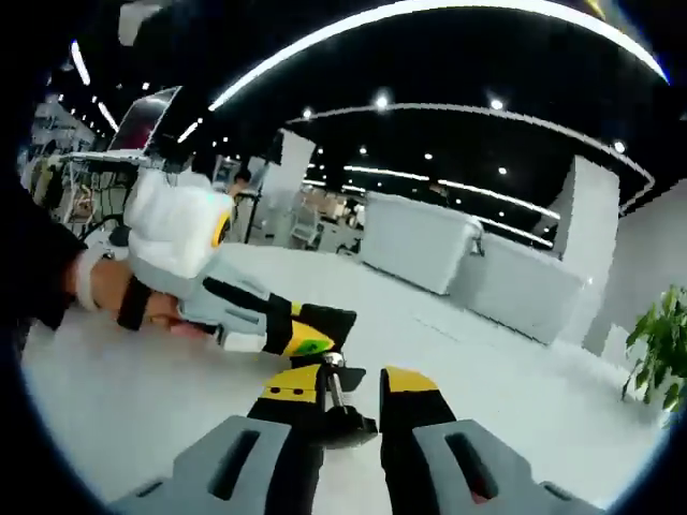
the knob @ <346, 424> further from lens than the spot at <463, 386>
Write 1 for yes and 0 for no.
0

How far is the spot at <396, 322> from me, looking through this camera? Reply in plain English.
The spot at <396, 322> lies at roughly 38.4 cm from the camera.

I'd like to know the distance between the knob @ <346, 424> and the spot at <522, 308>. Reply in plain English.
distance from the knob @ <346, 424> to the spot at <522, 308> is roughly 67.5 cm

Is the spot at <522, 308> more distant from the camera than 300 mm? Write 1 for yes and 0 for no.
1

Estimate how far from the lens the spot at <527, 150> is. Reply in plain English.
From where the picture was taken, the spot at <527, 150> is about 248.4 cm away.

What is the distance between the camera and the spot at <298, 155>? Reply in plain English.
Along the camera's viewing axis, the spot at <298, 155> is 433.2 cm out.

